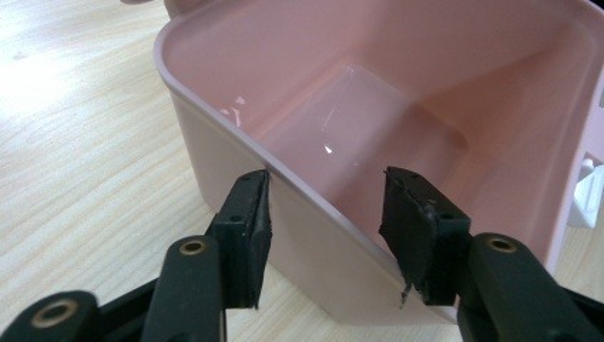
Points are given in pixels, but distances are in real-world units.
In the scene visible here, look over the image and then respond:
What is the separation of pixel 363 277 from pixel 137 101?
23.5 centimetres

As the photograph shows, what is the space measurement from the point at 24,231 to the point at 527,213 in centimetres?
27.5

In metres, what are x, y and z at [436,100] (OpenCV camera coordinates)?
(0.123, -0.065, 0.282)

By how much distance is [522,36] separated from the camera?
209 mm

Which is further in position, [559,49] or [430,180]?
[430,180]

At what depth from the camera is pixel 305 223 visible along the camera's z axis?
108mm

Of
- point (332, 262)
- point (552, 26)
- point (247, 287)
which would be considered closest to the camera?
point (247, 287)

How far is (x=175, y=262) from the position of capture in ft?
0.203

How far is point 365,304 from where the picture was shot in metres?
0.124

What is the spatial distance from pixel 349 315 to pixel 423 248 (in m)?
0.106

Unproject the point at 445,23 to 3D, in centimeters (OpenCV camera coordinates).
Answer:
(11.0, -11.4, 23.6)

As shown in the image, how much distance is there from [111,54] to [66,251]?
175 mm

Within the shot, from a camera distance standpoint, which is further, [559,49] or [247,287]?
[559,49]

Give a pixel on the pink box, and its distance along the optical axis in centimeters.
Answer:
[314,207], 9.6 centimeters

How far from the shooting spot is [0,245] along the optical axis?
187 millimetres

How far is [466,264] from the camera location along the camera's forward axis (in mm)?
67

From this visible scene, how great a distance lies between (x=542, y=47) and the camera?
8.05 inches

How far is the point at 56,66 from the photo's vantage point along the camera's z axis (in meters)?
0.257
